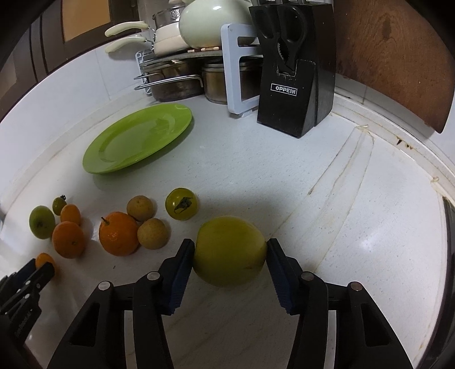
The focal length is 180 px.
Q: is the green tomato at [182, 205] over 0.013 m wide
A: yes
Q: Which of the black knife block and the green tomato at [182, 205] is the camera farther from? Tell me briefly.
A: Looks like the black knife block.
